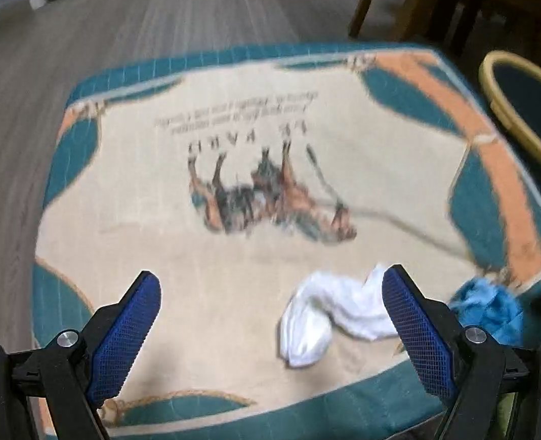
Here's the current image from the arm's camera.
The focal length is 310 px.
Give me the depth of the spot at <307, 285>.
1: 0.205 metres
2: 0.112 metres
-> 1
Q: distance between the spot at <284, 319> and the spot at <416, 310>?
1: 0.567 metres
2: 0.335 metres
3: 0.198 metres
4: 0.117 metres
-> 4
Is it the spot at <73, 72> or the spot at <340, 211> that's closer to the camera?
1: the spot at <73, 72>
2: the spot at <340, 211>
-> 2
